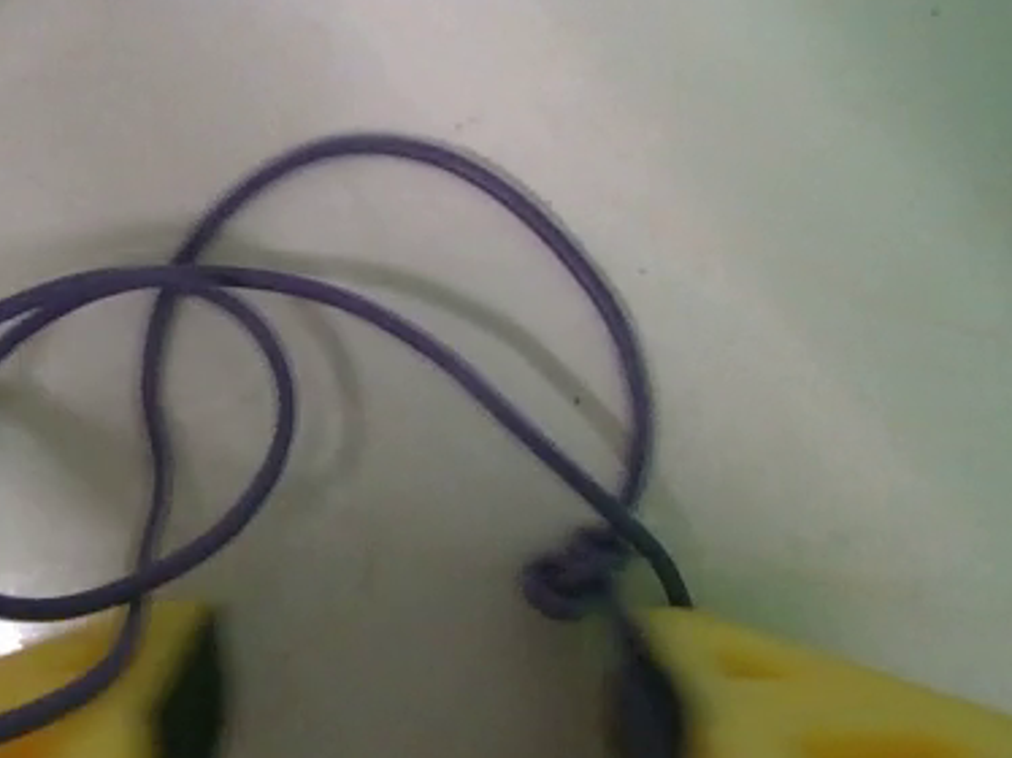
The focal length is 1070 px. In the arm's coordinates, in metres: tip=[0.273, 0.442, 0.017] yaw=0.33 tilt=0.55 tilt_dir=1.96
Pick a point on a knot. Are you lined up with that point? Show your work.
Knot: at (569, 580)
Where the gripper would land: (422, 651)
Offset right in the image: about 0.013 m
Offset up in the image: about 0.007 m
Image right, in the arm's axes = (cos(yaw), sin(yaw)) = (cos(0.33), sin(0.33)) = (0.946, 0.324)
Image up, in the arm's axes = (-sin(yaw), cos(yaw)) = (-0.324, 0.946)
Move = offset right * image right + offset up * image up = 0.013 * (0.946, 0.324) + 0.007 * (-0.324, 0.946) = (0.010, 0.011) m
Target = tip + move = (0.273, 0.442) + (0.010, 0.011) = (0.283, 0.453) m
Distance to move = sqrt(0.010^2 + 0.011^2) = 0.015 m
Lined up (within 0.02 m)? 0.015 < 0.02, so yes
